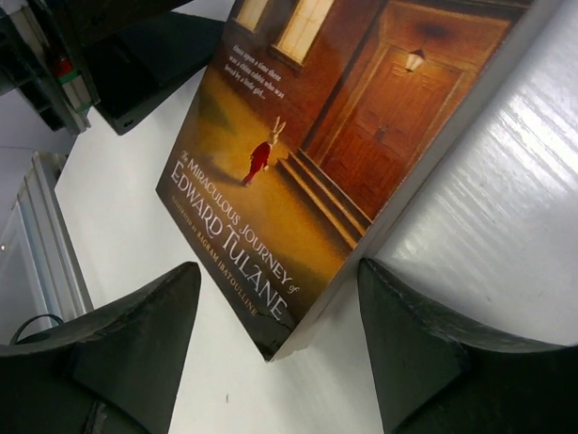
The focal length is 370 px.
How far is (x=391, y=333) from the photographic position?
99 millimetres

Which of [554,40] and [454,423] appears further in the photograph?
[554,40]

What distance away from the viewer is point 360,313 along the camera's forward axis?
0.144m

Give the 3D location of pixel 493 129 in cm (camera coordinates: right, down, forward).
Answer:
(6.5, -2.8, 11.8)

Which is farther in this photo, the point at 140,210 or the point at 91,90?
the point at 140,210

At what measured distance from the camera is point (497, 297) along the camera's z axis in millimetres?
116

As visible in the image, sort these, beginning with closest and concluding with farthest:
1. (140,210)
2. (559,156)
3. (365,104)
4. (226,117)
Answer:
(559,156)
(365,104)
(226,117)
(140,210)

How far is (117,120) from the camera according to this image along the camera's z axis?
0.572ft

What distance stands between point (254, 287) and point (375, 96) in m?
0.092

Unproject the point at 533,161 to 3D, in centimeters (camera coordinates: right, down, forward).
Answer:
(7.4, -1.7, 11.1)

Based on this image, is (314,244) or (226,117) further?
(226,117)

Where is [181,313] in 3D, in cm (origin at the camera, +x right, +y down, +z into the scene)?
(-3.6, 3.2, 12.4)

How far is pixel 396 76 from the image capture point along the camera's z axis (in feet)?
0.403

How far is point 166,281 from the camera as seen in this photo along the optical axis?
117mm

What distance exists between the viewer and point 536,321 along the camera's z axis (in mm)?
109

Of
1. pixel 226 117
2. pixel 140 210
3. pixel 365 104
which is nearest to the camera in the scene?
pixel 365 104

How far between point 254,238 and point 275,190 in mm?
24

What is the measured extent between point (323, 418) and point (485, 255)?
95 millimetres

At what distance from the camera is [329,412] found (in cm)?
15.3

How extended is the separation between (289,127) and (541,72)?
86mm

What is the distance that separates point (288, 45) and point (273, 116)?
0.029 m

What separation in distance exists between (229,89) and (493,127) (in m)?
0.116

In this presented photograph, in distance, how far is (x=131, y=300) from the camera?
0.329 ft
